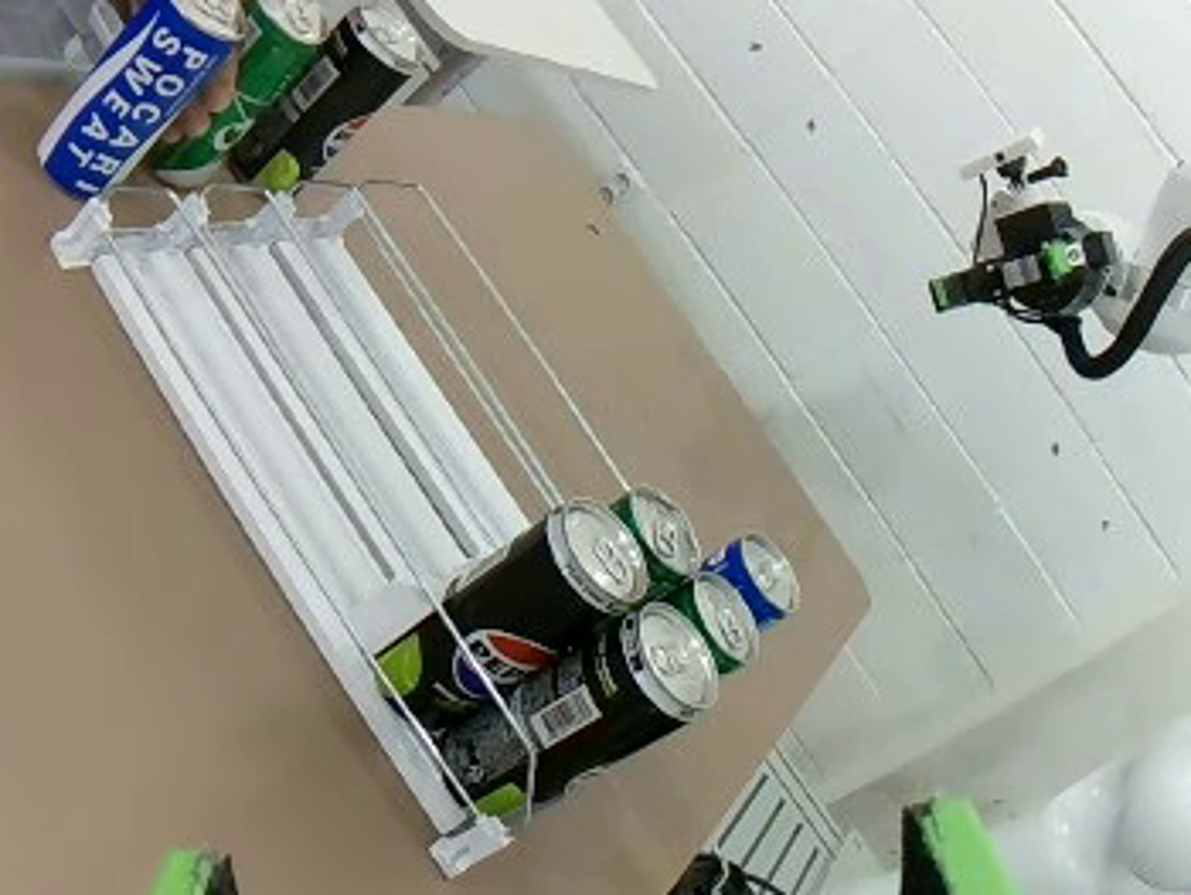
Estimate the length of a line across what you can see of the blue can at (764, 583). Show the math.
Real size ~ 4.9 cm
Opposite edges: (731, 545), (789, 611)
Apparent size = sqrt((789 - 731)**2 + (611 - 545)**2) = 88 px
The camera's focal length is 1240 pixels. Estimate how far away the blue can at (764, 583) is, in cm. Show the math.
Distance = focal length * real size / apparent size = 1240 * 4.9 / 88 = 69.0 cm
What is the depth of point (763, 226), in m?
2.158
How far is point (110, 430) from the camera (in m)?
0.555
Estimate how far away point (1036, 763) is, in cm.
210.0
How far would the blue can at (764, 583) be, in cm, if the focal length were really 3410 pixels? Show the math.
Distance = focal length * real size / apparent size = 3410 * 4.9 / 88 = 189.9 cm
